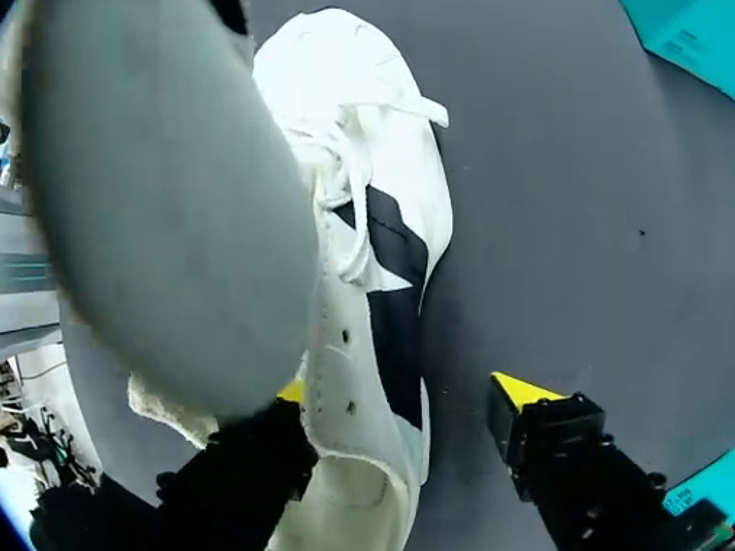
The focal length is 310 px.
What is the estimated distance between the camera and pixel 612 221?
139 mm

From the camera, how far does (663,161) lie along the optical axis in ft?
0.418

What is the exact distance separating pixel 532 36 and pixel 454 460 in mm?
294

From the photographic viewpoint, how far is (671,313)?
131 mm

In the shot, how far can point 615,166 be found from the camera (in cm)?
13.7

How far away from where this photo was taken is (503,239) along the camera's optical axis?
0.153 metres

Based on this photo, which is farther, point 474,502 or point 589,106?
point 474,502

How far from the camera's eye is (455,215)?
0.157m

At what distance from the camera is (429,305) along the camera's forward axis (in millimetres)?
161

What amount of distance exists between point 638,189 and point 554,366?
13.1cm

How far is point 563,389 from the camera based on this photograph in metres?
0.149

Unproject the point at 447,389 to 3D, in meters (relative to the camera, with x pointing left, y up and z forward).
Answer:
(-0.044, -0.066, 0.161)

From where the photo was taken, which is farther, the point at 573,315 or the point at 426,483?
the point at 426,483

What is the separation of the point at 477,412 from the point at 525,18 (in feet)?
0.909

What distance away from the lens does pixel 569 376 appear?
0.486ft

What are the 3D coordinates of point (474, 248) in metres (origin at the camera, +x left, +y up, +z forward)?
(-0.057, 0.014, 0.156)

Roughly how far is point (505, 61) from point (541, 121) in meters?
0.049

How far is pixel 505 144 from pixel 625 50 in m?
0.165

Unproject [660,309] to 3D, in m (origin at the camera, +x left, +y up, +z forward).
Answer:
(-0.195, -0.026, 0.134)

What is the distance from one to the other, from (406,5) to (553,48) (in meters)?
0.111
